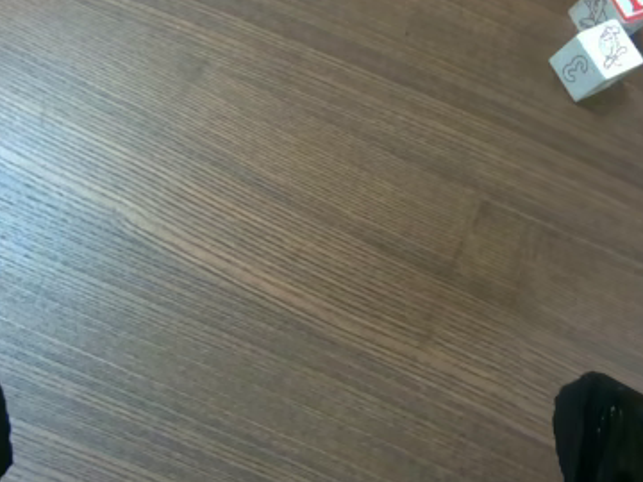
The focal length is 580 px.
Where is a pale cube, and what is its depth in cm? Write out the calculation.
Position in the image: (599, 56)
Edge pixels: (579, 35), (612, 84)
Size in the image = sqrt((612 - 579)**2 + (84 - 35)**2) = 59 px
Actual size ~ 3.2 cm
Depth = focal length * actual size / size in the image = 580 * 3.2 / 59 = 31.5 cm
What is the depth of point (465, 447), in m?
0.270
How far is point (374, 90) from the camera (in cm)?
31.7
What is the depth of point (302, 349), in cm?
27.1
